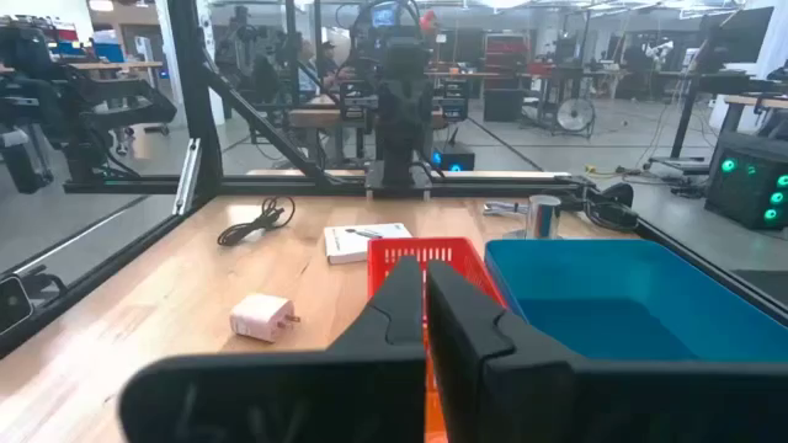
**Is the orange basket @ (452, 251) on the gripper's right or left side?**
right

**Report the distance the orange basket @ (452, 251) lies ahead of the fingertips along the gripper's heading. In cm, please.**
around 31.5 centimetres

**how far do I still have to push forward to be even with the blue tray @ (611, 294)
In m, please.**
around 0.285 metres

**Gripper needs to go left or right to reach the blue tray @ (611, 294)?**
right

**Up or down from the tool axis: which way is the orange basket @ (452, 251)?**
down

